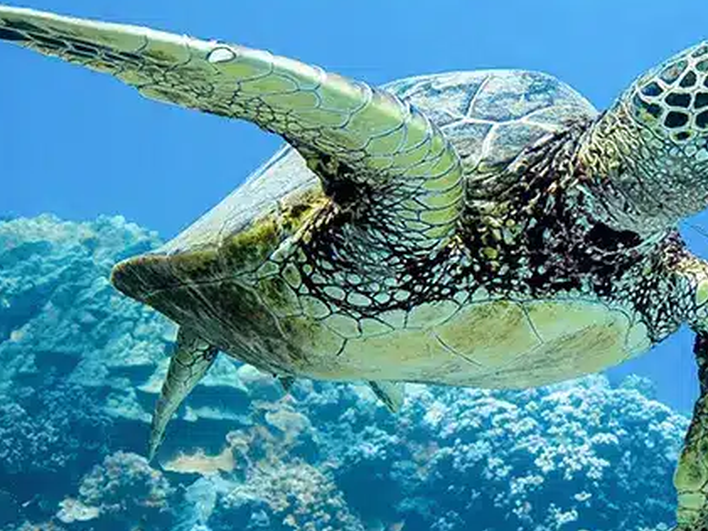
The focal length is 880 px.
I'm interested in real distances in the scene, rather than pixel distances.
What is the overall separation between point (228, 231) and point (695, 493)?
2.27 m

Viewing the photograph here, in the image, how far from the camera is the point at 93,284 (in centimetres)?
1168

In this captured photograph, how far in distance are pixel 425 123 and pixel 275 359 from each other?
215 centimetres

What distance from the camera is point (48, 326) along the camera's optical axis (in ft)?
36.7

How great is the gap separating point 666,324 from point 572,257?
2.39ft

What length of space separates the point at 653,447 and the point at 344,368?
6.04 meters

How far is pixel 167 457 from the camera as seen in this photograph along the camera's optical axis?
33.4ft

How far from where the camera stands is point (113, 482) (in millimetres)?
9722

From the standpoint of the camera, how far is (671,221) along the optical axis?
120 inches

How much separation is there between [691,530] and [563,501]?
4.94 m

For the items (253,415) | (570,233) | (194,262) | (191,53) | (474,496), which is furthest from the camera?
(253,415)

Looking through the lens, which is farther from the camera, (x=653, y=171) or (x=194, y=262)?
(x=194, y=262)

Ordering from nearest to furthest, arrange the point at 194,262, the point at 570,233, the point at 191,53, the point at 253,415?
the point at 191,53 < the point at 570,233 < the point at 194,262 < the point at 253,415

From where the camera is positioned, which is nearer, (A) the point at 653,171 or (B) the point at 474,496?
(A) the point at 653,171

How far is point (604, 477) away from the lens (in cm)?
860

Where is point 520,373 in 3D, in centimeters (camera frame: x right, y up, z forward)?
(80, -52, 416)

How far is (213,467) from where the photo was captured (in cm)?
1013

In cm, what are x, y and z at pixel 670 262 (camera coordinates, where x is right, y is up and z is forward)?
(125, 2, 332)

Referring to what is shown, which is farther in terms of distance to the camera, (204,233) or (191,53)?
(204,233)

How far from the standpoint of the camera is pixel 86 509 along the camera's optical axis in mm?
9664

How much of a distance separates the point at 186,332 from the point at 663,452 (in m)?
5.85

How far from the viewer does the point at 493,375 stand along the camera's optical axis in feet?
13.5

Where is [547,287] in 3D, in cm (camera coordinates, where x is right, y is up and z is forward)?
(71, -8, 316)
